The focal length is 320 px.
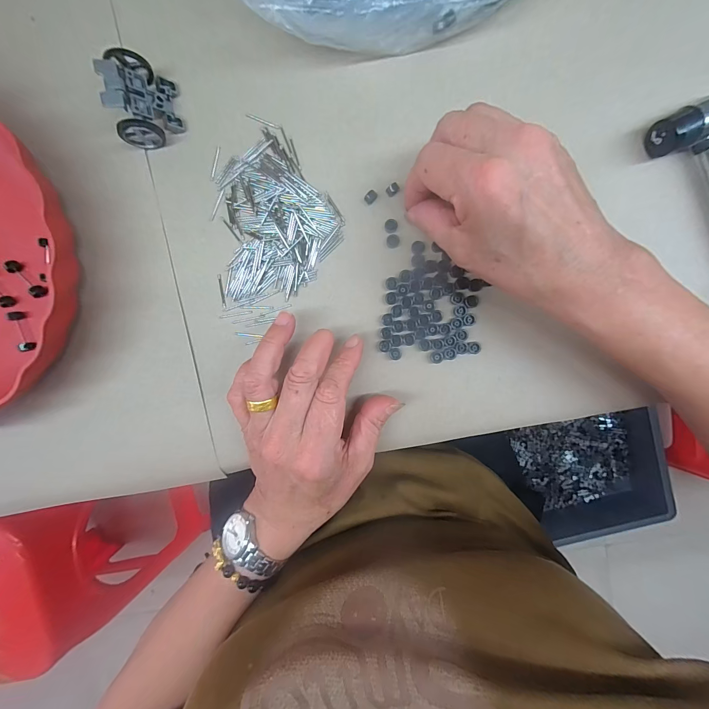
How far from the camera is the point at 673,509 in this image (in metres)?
0.865

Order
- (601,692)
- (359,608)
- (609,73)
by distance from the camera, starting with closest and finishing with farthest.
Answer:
(601,692), (359,608), (609,73)

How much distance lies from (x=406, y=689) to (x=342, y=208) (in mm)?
273

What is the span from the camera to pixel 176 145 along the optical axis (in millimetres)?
233

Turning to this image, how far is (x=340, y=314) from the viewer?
9.53 inches

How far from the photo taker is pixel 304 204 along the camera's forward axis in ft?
0.763

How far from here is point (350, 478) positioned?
219 mm

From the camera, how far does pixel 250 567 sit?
0.750 feet

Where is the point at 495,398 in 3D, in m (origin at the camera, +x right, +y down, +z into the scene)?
(0.107, 0.033, 0.244)

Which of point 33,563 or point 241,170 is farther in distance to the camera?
point 33,563

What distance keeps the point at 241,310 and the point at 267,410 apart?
0.088 m

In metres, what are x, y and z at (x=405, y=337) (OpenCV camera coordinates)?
(0.038, -0.013, 0.238)

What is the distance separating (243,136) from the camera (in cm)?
23.3

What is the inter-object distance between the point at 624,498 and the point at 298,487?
3.888 feet

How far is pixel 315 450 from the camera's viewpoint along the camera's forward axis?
0.189 meters

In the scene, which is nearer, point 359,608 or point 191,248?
point 359,608

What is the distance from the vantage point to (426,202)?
0.676 ft

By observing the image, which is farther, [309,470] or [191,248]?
[191,248]

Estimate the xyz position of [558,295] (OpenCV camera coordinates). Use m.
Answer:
(0.109, -0.032, 0.171)

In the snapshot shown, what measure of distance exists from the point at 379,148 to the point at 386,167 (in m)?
0.014

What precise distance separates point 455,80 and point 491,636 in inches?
13.26

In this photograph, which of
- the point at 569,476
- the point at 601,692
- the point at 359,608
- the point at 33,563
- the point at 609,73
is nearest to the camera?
the point at 601,692

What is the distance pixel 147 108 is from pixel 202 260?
0.101 meters
